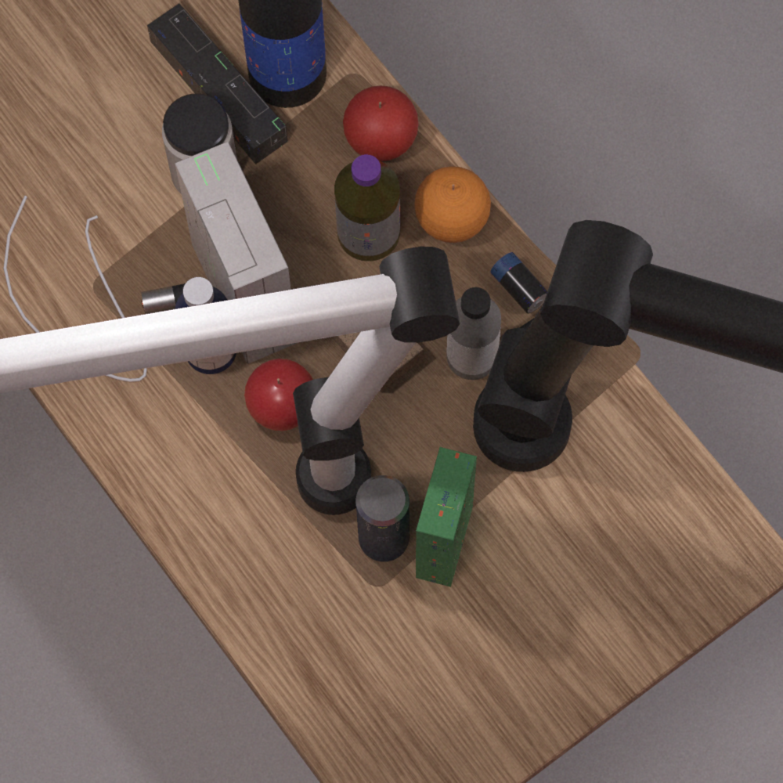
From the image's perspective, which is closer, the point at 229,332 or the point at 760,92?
the point at 229,332

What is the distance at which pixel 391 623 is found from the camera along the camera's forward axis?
2.42 m

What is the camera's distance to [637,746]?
315.3 cm

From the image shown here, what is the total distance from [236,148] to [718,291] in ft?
2.40

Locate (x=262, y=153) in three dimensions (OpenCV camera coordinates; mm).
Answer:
(-142, -262, 2594)

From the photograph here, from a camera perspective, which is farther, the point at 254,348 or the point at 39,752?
the point at 39,752

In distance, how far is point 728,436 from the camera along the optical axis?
330.5 centimetres

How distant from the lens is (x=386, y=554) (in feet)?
7.92

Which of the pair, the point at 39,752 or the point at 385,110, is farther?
the point at 39,752

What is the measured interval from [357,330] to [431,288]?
0.249 feet

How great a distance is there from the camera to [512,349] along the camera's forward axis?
235.2cm

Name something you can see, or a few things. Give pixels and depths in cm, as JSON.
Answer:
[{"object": "battery", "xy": [161, 298], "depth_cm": 252.2}]

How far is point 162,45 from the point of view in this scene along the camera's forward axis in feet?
8.60

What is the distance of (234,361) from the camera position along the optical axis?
252.4cm

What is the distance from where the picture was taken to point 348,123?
8.390ft

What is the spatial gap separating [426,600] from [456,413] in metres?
0.21

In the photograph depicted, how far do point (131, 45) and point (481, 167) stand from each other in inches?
35.56

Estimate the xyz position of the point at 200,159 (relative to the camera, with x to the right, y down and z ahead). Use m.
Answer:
(-0.194, -0.235, 2.380)
